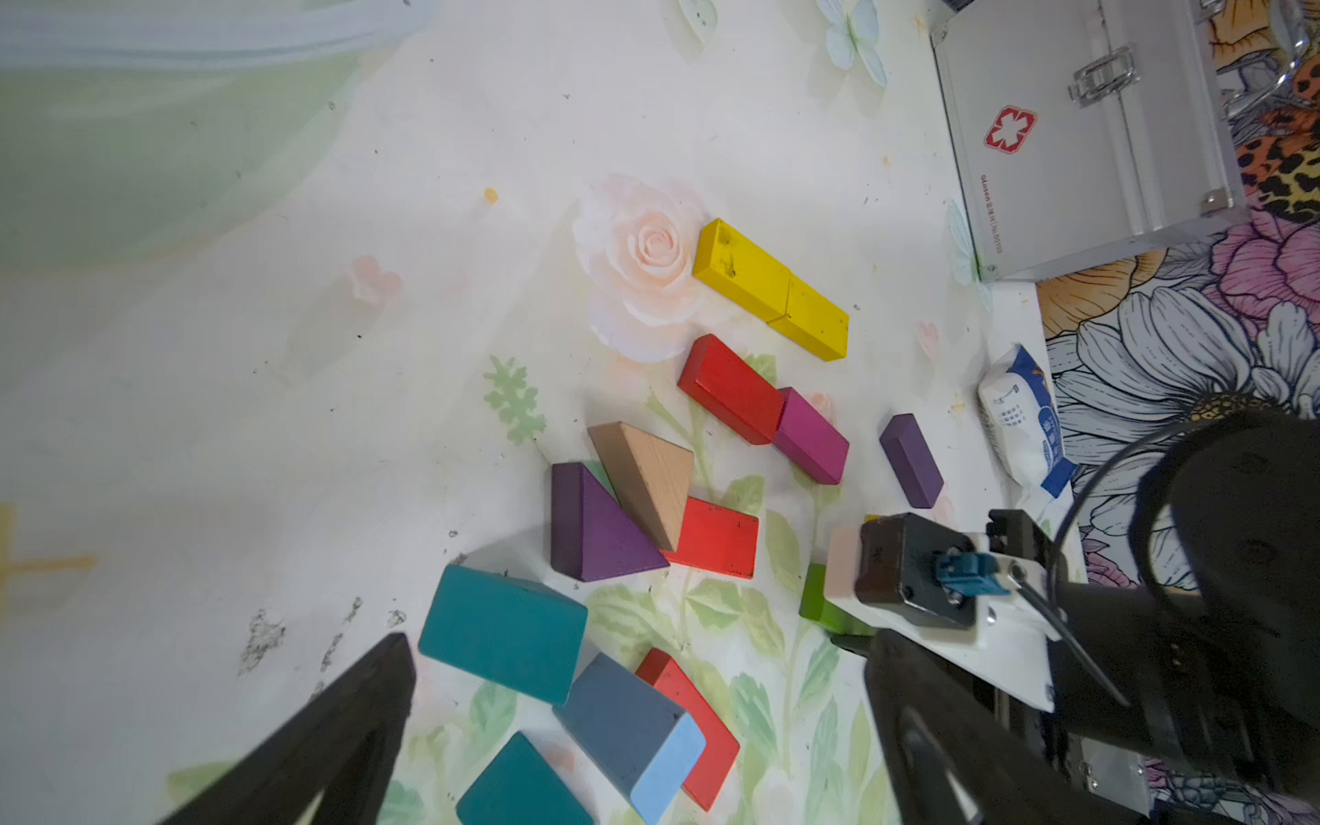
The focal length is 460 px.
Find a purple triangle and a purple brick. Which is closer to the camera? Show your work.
Purple triangle: pixel (602, 545), depth ~ 17.6 cm
Purple brick: pixel (900, 439), depth ~ 32.9 cm
Depths: 17.6 < 32.9
Closer: purple triangle
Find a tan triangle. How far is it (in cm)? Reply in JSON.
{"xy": [648, 465], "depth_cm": 19.4}
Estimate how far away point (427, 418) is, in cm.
17.6
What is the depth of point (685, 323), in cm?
25.2
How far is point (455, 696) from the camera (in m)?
0.169
